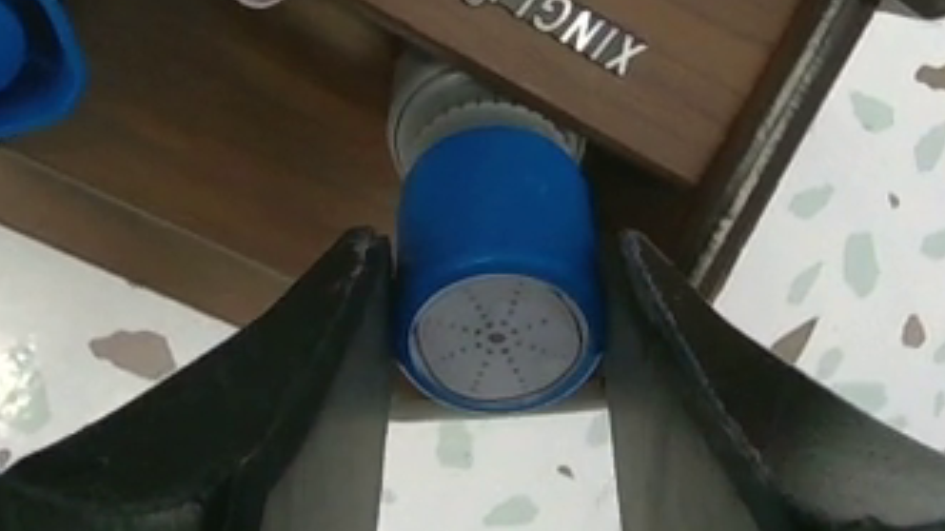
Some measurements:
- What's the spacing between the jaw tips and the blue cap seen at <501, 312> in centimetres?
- roughly 1.8 cm
